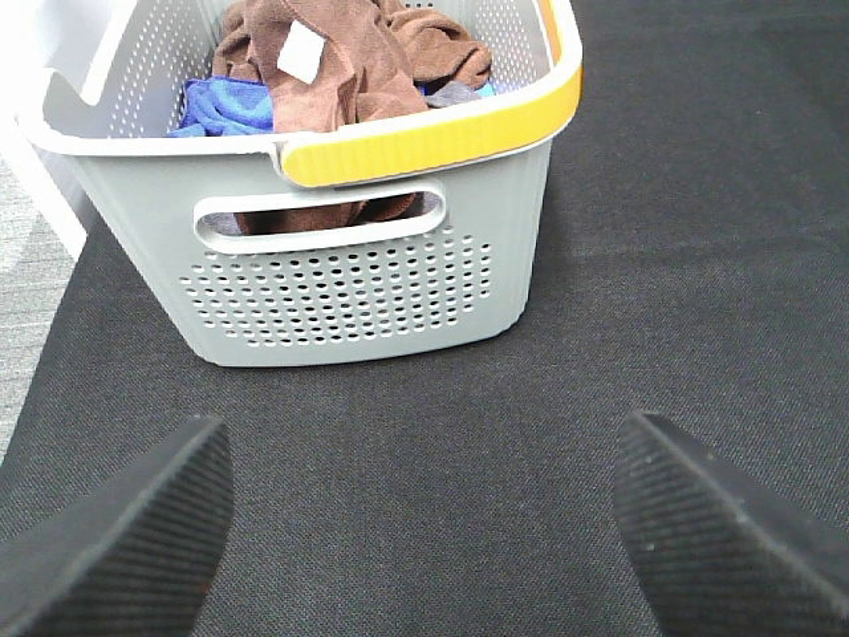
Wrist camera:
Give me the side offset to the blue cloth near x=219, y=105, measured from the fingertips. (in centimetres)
Roughly 14.3 cm left.
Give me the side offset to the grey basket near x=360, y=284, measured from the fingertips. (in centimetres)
Roughly 3.1 cm left.
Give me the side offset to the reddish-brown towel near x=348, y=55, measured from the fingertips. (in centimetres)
Roughly 4.7 cm left.
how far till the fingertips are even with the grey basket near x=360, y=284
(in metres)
Around 0.238 m forward.
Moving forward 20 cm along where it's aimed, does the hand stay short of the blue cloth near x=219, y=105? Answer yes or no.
Yes
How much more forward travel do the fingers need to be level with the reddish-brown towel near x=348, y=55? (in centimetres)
That'd be 40.0 cm.
